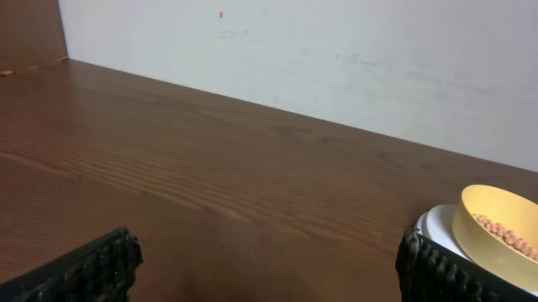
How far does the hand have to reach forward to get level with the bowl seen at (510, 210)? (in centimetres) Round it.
19 cm
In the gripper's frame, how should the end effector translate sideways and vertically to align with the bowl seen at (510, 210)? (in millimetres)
289 mm to the right; 135 mm down
